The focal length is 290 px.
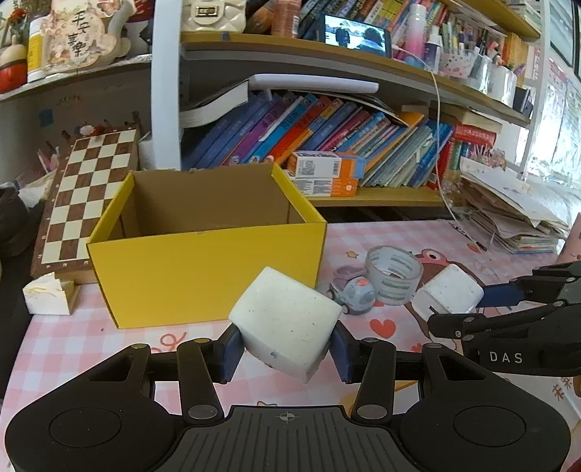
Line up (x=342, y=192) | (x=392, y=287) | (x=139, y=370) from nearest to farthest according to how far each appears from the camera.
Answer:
(x=139, y=370) → (x=392, y=287) → (x=342, y=192)

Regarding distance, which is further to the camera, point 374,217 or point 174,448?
point 374,217

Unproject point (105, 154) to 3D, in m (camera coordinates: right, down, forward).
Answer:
(-0.309, -0.142, 0.399)

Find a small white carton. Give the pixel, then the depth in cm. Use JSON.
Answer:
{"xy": [48, 295], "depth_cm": 26.5}

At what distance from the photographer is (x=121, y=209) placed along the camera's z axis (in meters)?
0.324

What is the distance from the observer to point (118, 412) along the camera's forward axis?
5.1 centimetres

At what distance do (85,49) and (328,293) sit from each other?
501 mm

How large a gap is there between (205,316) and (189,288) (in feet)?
0.149

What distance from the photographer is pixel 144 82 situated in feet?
1.861

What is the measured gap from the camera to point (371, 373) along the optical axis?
7.6cm

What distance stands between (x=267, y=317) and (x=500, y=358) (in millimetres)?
124

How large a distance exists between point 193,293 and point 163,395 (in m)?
0.110

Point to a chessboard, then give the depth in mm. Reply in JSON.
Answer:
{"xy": [86, 195], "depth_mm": 355}

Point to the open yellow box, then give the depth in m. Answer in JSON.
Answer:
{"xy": [207, 269], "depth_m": 0.274}

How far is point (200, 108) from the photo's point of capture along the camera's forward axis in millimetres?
425

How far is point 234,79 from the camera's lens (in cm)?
61.7

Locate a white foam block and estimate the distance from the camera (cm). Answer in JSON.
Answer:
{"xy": [283, 319], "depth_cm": 13.6}

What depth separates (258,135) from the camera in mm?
521

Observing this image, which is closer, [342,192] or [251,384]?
[251,384]

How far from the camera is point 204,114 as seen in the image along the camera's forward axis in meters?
0.431

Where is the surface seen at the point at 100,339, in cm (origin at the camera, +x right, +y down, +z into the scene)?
(-21.7, 11.3, 26.1)
